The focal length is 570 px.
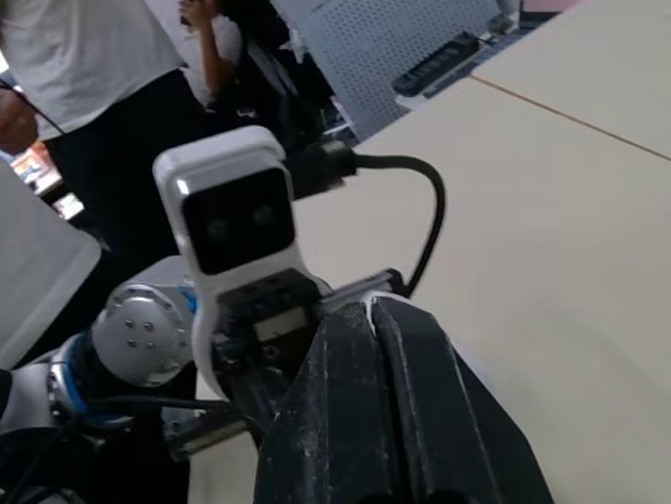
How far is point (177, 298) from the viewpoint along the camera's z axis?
12.99 inches

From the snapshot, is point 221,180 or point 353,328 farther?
point 221,180

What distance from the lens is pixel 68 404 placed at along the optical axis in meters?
0.35

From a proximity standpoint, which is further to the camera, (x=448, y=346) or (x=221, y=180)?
(x=221, y=180)

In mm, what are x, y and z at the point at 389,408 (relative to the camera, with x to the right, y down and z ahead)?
(6, 19, 68)

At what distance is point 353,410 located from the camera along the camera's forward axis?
0.07 metres

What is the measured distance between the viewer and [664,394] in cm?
26.7

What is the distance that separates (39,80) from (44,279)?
18.29 inches

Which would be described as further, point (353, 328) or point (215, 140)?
point (215, 140)

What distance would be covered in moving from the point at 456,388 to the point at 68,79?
1196 mm

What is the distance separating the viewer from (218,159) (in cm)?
19.5

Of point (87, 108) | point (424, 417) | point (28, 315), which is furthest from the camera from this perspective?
point (87, 108)

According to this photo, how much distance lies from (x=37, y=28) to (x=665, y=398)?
1.17 metres

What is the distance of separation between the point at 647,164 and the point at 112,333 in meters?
0.38

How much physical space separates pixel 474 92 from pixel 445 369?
667 millimetres

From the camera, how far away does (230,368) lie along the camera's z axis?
0.687 feet

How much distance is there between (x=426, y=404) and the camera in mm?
66

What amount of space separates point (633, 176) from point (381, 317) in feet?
1.28

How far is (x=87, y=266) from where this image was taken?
879 mm

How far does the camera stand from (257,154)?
0.20m

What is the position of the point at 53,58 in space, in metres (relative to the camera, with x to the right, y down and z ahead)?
(-0.540, -0.369, 1.075)

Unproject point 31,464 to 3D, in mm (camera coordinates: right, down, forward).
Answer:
(-190, 133, 347)

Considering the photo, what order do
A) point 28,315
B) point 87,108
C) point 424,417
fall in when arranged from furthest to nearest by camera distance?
1. point 87,108
2. point 28,315
3. point 424,417
